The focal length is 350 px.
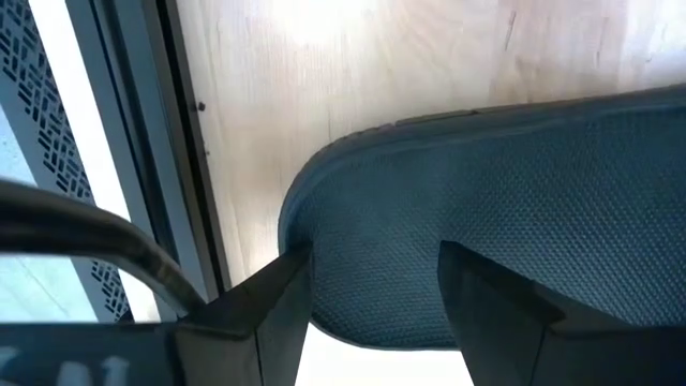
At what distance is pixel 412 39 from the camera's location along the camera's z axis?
10.4cm

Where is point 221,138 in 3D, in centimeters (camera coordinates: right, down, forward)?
(-4.2, -2.0, 11.8)

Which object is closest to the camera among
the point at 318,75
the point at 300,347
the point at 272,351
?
the point at 272,351

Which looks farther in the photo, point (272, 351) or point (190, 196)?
point (190, 196)

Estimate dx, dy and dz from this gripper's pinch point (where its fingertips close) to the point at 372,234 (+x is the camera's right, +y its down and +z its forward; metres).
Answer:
(-0.001, -0.007, 0.001)

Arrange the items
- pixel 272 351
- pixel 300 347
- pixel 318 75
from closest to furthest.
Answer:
pixel 272 351 < pixel 300 347 < pixel 318 75

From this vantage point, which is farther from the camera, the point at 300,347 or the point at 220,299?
the point at 300,347

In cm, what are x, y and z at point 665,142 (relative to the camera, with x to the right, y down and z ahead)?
(9.2, -1.6, 9.9)

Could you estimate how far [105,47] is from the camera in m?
0.095

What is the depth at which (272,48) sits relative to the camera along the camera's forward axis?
0.350 feet

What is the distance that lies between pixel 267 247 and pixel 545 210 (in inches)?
3.78

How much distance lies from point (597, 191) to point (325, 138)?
8.5 cm

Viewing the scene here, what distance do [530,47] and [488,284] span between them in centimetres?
7.4

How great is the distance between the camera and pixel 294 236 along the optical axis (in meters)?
0.111

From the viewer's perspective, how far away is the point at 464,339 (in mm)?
87

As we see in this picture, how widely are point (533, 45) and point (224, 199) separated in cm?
11.3

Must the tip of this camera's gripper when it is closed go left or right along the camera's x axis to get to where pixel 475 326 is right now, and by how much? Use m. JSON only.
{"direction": "right", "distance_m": 0.021}

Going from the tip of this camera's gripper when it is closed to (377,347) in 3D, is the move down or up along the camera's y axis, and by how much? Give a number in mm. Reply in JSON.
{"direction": "down", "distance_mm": 35}

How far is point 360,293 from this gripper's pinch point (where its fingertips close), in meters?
0.016

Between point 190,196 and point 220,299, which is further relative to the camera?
point 190,196

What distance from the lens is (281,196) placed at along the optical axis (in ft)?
0.408

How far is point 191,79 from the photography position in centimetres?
11.1

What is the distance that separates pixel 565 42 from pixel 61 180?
1.751ft

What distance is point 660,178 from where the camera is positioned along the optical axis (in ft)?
0.333

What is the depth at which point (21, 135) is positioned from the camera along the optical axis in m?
0.410

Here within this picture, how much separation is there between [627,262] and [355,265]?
0.087m

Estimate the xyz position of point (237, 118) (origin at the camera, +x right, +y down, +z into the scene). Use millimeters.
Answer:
(-36, -26, 115)
